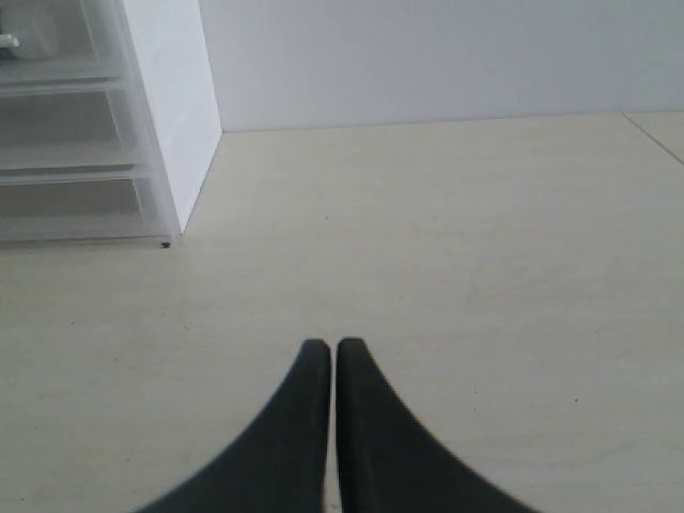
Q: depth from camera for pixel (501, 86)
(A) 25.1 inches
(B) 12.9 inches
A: (A) 25.1 inches
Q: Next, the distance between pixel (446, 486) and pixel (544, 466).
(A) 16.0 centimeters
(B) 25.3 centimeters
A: (B) 25.3 centimeters
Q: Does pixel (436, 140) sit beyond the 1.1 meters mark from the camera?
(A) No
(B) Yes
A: (A) No
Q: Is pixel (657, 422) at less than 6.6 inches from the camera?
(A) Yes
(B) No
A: (B) No
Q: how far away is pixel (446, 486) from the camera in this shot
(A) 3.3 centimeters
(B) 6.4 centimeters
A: (B) 6.4 centimeters
